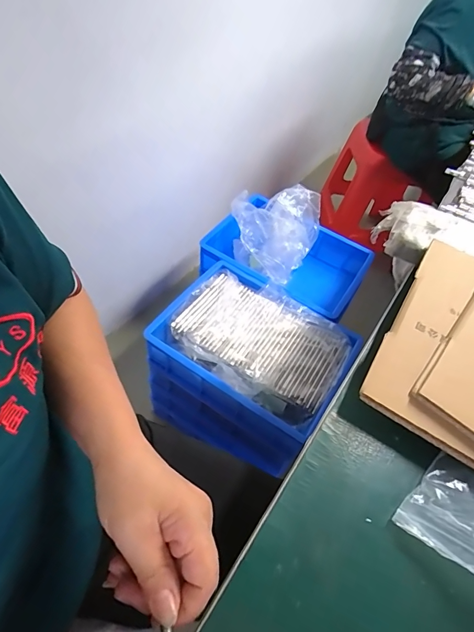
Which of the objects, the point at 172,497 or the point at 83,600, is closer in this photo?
the point at 172,497

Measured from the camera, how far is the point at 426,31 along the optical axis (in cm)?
107.8

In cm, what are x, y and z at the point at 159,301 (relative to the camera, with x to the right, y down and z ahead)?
(-30.8, -6.0, 149.1)

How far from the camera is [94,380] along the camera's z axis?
315mm

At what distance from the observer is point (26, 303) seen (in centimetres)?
22.3

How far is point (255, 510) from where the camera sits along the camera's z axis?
1.428 feet

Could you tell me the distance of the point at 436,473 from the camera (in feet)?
1.166

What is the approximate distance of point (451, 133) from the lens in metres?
1.143

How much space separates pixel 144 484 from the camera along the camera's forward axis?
253mm

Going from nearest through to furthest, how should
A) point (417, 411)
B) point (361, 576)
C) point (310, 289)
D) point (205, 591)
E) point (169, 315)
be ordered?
point (205, 591) → point (361, 576) → point (417, 411) → point (169, 315) → point (310, 289)

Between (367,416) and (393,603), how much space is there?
0.506ft

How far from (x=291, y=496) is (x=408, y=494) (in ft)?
0.362

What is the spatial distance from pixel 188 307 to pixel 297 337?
0.874ft

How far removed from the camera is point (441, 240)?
20.83 inches

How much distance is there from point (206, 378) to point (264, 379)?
0.122m

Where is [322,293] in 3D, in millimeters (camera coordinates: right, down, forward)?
(275, -74, 1206)

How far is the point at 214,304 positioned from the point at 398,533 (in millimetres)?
621

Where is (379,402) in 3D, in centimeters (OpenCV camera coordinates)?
(14.0, 8.5, 36.8)

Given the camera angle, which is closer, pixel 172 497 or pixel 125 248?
pixel 172 497

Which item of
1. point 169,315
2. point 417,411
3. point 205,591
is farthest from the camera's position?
point 169,315

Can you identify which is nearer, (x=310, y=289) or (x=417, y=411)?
(x=417, y=411)

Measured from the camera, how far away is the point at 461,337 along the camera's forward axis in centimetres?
41.4

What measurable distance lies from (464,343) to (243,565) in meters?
0.318
